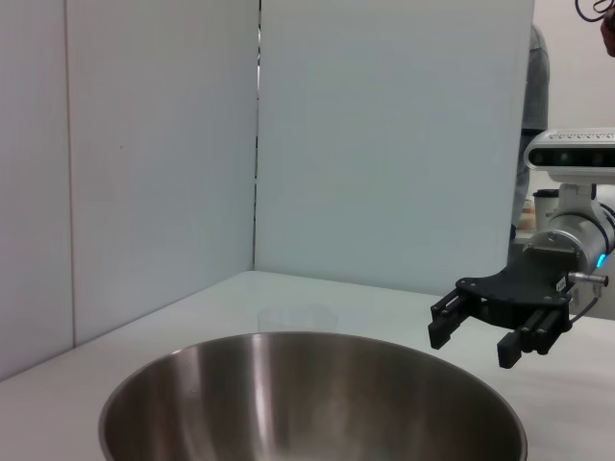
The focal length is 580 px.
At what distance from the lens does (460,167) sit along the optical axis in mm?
818

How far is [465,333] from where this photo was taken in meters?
0.70

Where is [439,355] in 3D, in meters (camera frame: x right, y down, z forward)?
(0.147, 0.131, 0.625)

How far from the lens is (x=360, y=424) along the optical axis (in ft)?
1.30

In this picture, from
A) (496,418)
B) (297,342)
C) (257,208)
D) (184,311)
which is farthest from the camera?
(257,208)

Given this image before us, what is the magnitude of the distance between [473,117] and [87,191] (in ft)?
1.66

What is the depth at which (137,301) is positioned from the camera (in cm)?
70.5

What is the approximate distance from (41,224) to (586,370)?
55.6 cm

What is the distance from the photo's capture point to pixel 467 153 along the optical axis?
0.81 meters

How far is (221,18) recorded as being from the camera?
0.80 meters

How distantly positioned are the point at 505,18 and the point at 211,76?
39.1 centimetres

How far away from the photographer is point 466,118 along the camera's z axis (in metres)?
0.80

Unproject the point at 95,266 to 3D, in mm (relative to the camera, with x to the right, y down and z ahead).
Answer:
(-220, 36, 632)

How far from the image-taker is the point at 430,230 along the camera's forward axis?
84.9 cm

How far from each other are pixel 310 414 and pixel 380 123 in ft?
1.77

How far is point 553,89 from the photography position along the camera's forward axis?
2.06m

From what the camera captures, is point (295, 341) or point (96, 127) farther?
point (96, 127)

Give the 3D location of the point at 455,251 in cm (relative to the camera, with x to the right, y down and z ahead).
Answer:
(22.1, 2.6, 84.1)

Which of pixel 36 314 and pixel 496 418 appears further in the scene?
pixel 36 314

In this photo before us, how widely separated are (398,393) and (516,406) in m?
0.18

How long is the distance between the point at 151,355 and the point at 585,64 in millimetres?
1927

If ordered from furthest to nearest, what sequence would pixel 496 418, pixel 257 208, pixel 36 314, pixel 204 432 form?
1. pixel 257 208
2. pixel 36 314
3. pixel 204 432
4. pixel 496 418

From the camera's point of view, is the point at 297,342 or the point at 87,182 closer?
the point at 297,342
